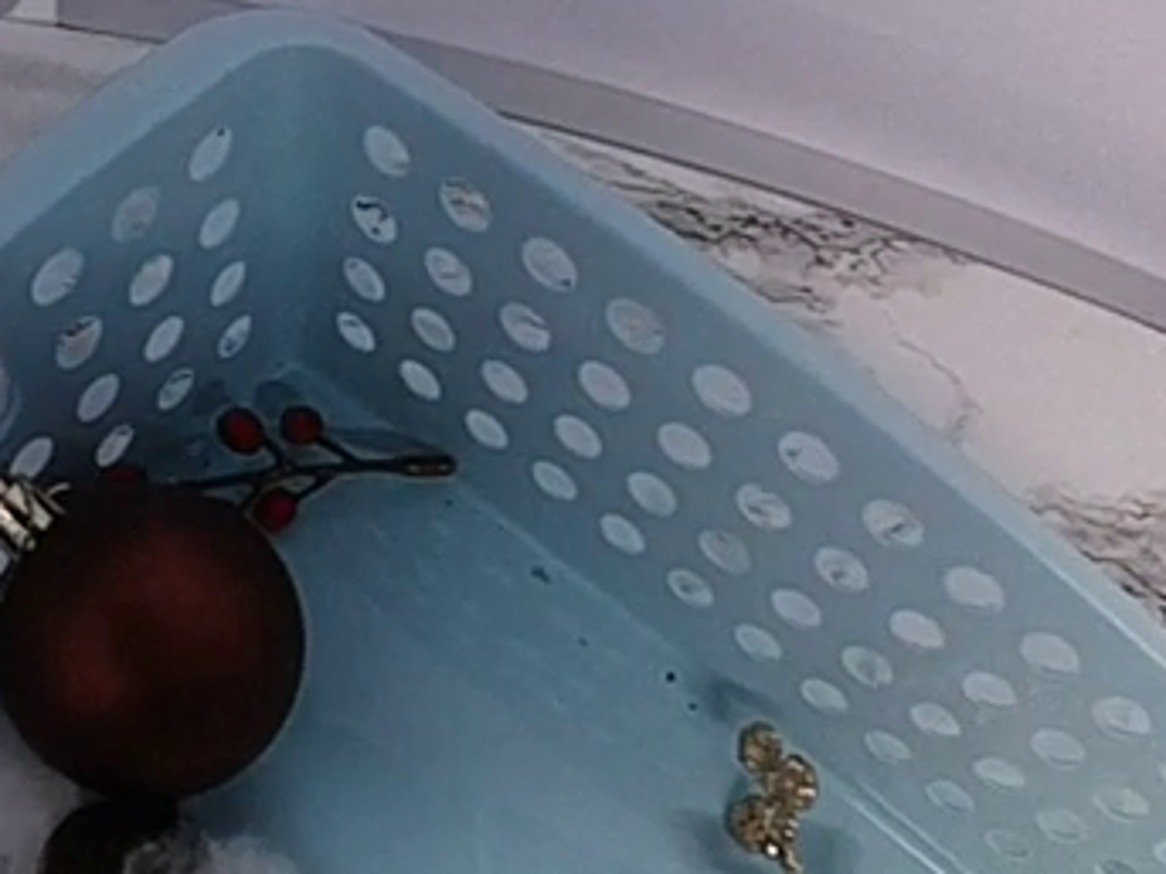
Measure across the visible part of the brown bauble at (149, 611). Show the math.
Physical size ~ 4.7 cm
Edge pixels: (149, 484), (149, 797)
Size in pixels = 797 - 484 = 313 px
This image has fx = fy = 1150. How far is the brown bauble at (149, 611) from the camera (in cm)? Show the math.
Distance = focal length * physical size / size in pixels = 1150 * 4.7 / 313 = 17.3 cm
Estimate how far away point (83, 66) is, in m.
0.255
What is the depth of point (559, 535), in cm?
20.9
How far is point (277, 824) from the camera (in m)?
0.190
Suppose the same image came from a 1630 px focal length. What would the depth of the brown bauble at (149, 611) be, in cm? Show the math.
Distance = focal length * physical size / size in pixels = 1630 * 4.7 / 313 = 24.5 cm
